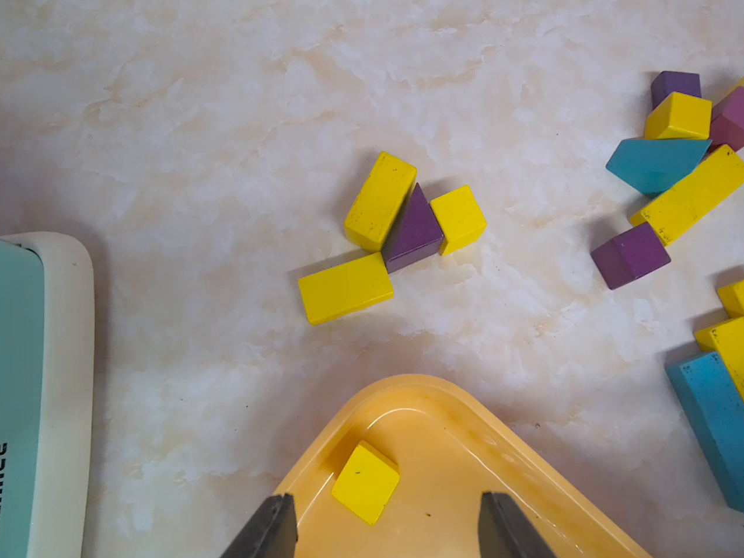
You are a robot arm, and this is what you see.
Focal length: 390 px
- If the arm swaps the places of the yellow cube at <364, 484> and the yellow building block at <730, 338>, which way does the yellow building block at <730, 338> travel in the image, right or left?
- Left
- Calling sorted(objects, key=lambda o: o.y) on pixel coordinates with y pointing down, which is last, the yellow cube at <364, 484> or the yellow building block at <730, 338>?
- The yellow cube
- Once the picture is rotated 180 degrees, which would have the larger top-origin y pixel value, the yellow building block at <730, 338> or the yellow cube at <364, 484>?
- The yellow building block
- Starting at the yellow building block at <730, 338> in the picture, which direction, left or right, leads horizontally to the yellow cube at <364, 484>?
- Left
